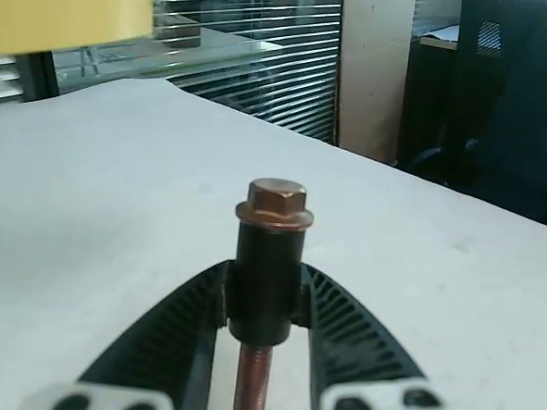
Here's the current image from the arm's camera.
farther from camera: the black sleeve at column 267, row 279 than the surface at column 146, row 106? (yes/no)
No.

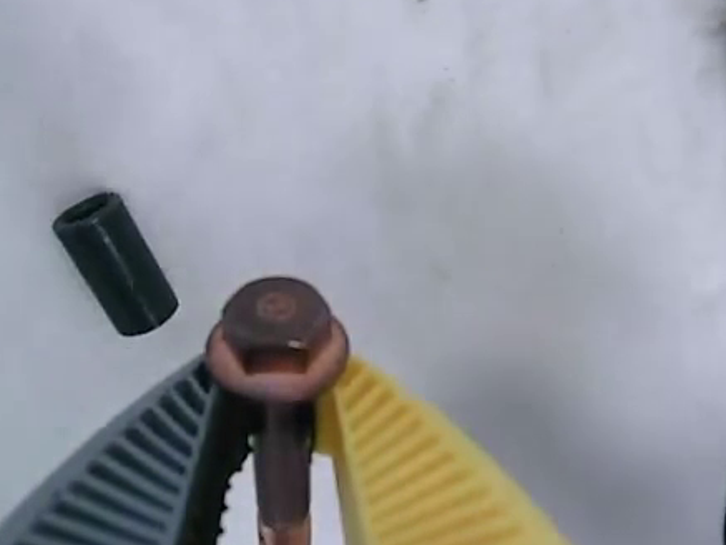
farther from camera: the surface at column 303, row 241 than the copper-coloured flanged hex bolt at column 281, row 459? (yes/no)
Yes.

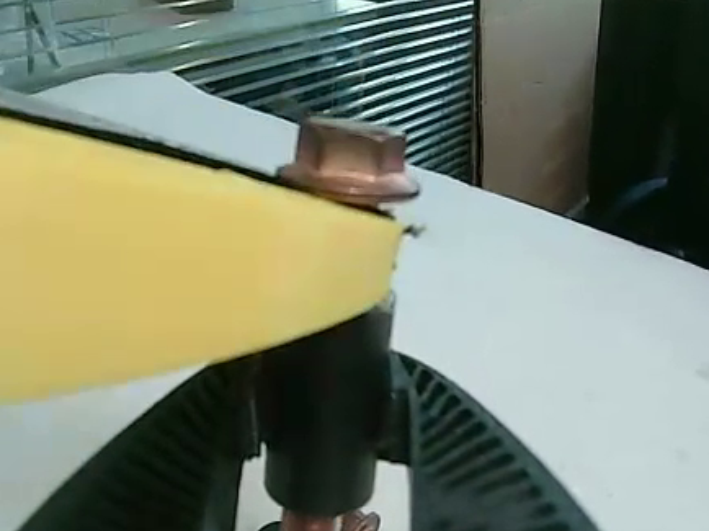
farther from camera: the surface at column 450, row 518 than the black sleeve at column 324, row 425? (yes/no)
No.

